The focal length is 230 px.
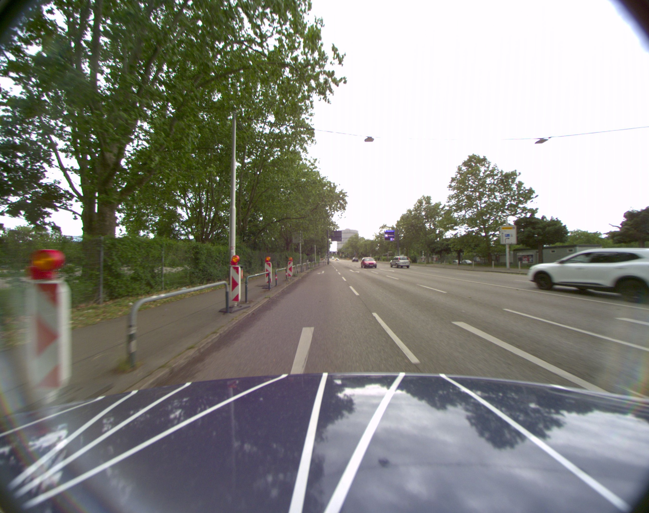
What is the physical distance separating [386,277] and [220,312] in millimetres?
12755

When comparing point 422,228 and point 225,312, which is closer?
point 225,312

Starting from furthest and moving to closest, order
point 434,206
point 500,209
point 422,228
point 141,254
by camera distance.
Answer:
point 422,228, point 434,206, point 500,209, point 141,254

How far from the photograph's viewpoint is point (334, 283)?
1421 cm

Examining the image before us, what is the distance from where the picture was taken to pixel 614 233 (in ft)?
52.2

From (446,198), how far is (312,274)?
2331 cm

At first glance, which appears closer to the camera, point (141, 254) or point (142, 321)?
point (142, 321)

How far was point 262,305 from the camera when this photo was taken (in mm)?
7915

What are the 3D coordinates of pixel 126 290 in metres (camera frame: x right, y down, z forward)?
(-6.58, 1.02, 7.52)

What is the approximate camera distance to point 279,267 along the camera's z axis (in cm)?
2985

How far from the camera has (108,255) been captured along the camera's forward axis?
22.8ft

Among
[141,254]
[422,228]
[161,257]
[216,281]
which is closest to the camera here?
[141,254]

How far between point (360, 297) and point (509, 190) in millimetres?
27573

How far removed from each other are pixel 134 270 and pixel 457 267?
31.2 meters

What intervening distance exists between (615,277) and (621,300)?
1.42 meters

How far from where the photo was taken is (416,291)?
10.1 meters

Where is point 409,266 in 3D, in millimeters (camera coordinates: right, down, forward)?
(10315, 894, 28097)

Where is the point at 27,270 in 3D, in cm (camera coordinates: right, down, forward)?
(-662, 26, 506)

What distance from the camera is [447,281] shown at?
45.1ft

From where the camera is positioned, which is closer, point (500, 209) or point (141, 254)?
point (141, 254)

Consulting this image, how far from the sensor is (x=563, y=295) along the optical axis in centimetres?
856

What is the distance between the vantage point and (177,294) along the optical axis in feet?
31.0

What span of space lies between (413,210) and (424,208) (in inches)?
90.2
